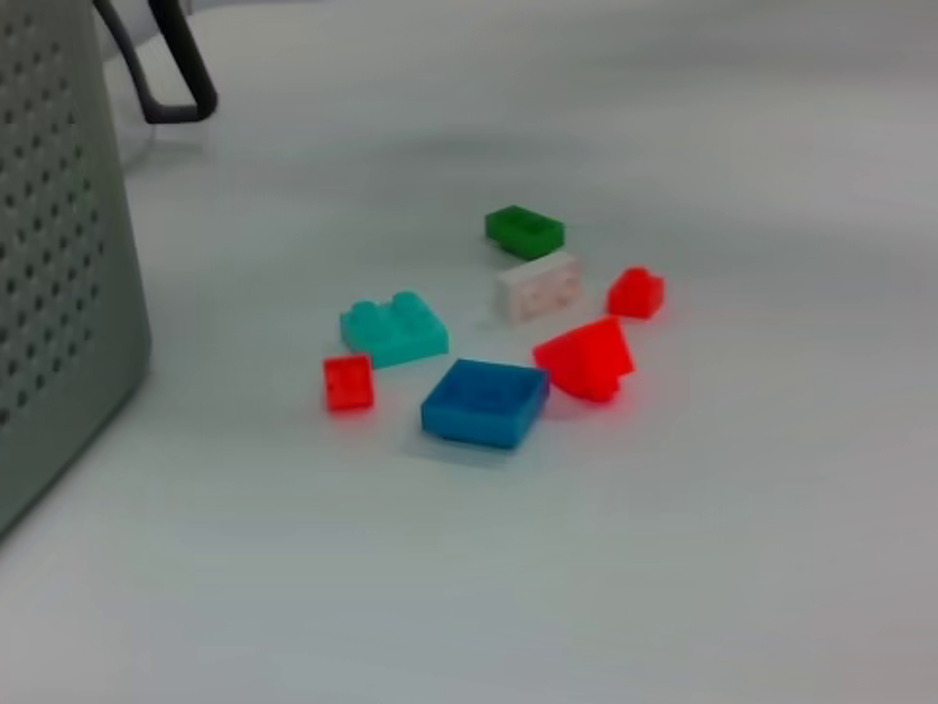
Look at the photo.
### If you spun the picture half a turn, which of the small red block near column 347, row 376 or the green block near column 527, row 233 would sit lower in the frame? Return JSON.
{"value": "the green block"}

### In standard pixel coordinates, does the small white block near column 540, row 289 have a larger x-coordinate than the small red block near column 347, row 376? Return JSON.
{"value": "yes"}

### To push the green block near column 527, row 233 toward the small red block near column 347, row 376, should I put my hand on the right or left side of the green block near column 527, row 233, as seen from the camera? Return JSON.
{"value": "right"}

### Were the photo printed and hung upside down on a wall, which of the small red block near column 347, row 376 or the green block near column 527, row 233 would be seen nearer the ceiling? Return JSON.
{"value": "the small red block"}

